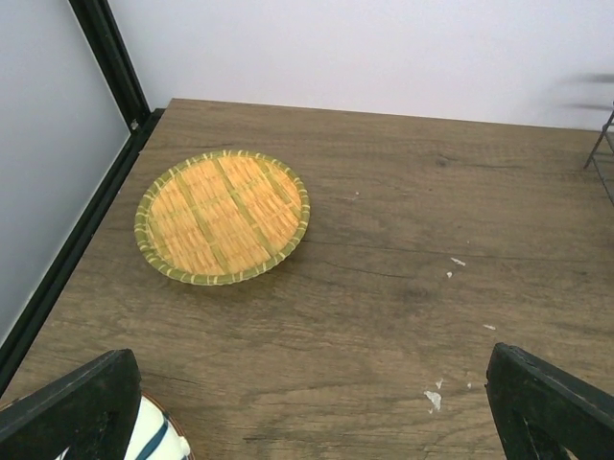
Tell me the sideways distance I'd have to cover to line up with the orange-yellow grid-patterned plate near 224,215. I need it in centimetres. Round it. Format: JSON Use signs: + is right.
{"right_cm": -9}
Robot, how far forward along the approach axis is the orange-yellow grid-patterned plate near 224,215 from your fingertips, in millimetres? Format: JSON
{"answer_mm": 304}
